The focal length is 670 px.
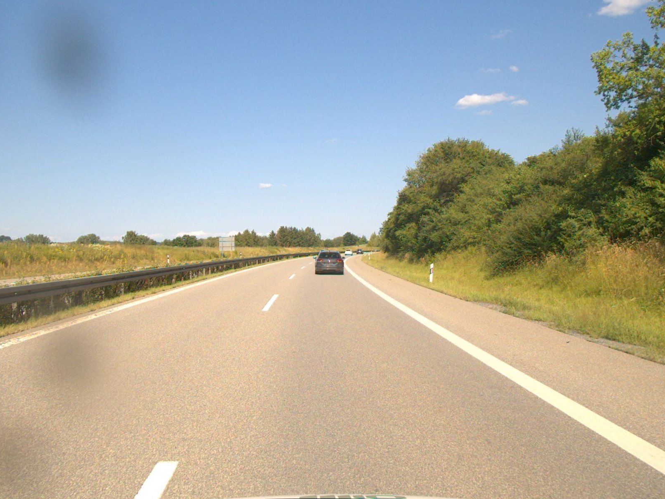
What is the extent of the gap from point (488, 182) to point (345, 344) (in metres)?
36.4

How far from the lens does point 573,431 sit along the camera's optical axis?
227 inches

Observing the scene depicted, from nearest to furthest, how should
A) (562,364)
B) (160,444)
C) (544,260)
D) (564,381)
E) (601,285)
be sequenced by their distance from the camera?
(160,444), (564,381), (562,364), (601,285), (544,260)

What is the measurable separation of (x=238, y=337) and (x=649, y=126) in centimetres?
1802

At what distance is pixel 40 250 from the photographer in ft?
197

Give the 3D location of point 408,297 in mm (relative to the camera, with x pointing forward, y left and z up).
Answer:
(22103, -2491, -1488)

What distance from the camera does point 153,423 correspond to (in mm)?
5784

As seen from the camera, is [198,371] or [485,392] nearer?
[485,392]

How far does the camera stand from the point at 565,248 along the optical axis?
26.4 meters

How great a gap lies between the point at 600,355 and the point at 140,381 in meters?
6.69

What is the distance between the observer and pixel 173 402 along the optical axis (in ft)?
21.7

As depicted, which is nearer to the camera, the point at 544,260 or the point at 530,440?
the point at 530,440

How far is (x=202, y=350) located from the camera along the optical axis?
9.86 metres

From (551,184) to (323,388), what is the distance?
97.4ft

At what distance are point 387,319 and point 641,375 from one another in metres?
6.85

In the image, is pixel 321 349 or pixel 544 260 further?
pixel 544 260

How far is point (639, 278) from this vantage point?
1897cm

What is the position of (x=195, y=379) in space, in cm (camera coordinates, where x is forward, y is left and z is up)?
(792, 163, -146)

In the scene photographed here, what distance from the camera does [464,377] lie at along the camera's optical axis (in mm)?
8300

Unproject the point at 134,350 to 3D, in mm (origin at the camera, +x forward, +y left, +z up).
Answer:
(9807, 2917, -1412)

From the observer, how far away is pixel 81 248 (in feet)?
228

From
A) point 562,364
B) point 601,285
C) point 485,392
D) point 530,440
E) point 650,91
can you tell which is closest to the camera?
point 530,440

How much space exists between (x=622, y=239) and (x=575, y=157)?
8.71m
